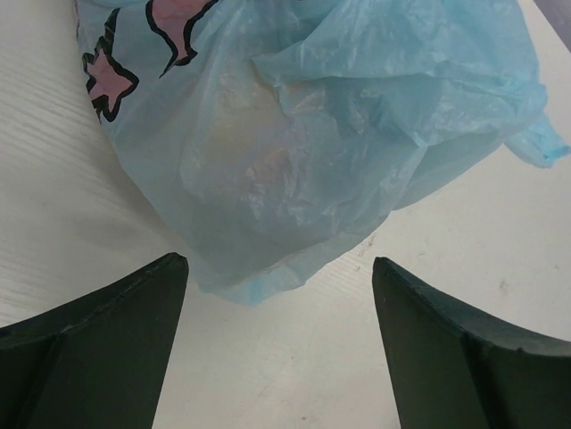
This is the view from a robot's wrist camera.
1. Less than 360 mm from the camera: is that where the spot at pixel 202,346 is?
yep
2. How far into the scene is the spot at pixel 481,262, counting from the camera? Tell me briefly.
378 mm, roughly.
3. How far is the spot at pixel 375,375 from me, looking through this camera? Tell me briefly.
It's roughly 328 mm from the lens.
4. Along the viewing direction, how far away is the spot at pixel 338,292? Tell me briefly.
About 300 mm from the camera.
5. Let me know the depth of the spot at pixel 484,89. Tell me briefly.
I'd say 127 mm.
